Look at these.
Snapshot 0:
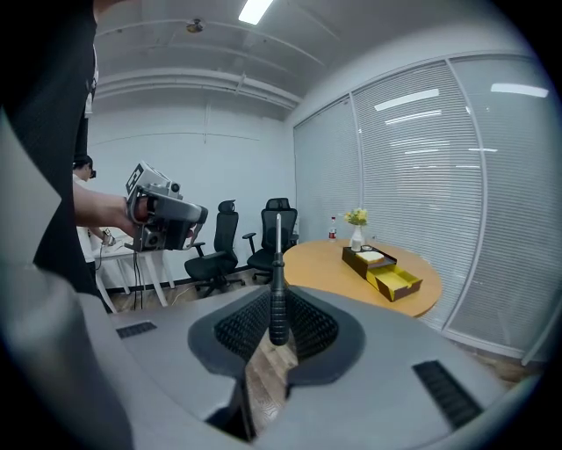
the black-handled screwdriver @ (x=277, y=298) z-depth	4.1 inches.
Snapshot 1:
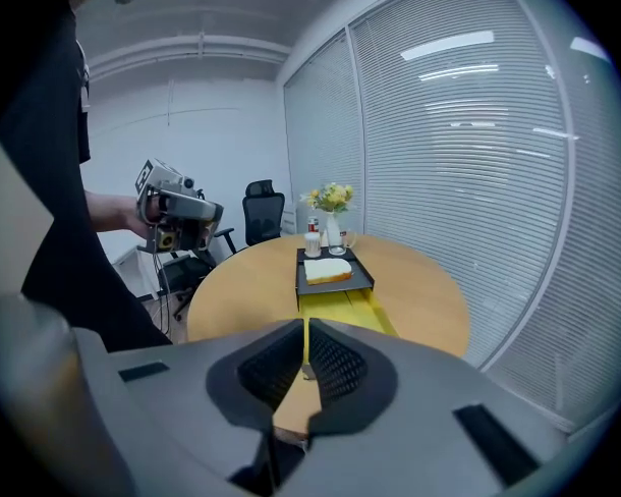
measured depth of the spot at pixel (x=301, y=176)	64.0 inches.
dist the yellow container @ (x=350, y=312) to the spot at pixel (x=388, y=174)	32.7 inches.
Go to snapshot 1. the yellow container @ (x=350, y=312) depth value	15.0 inches.
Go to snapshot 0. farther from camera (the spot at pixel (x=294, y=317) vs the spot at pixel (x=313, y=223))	The spot at pixel (x=313, y=223).
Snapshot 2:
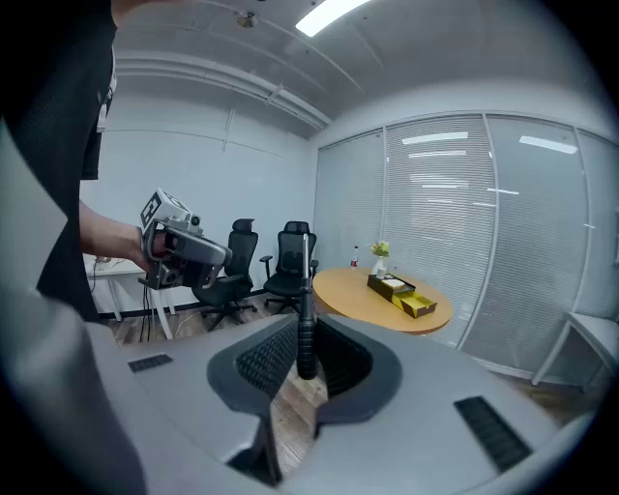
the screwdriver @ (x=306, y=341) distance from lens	3.9 inches.
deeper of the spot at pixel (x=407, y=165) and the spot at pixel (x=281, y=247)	The spot at pixel (x=281, y=247).
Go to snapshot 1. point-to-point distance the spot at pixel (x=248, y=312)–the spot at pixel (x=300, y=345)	14.1 inches.
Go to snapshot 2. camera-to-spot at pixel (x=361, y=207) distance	67.7 inches.
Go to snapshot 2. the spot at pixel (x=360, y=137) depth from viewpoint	64.5 inches.
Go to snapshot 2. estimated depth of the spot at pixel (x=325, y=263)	86.3 inches.
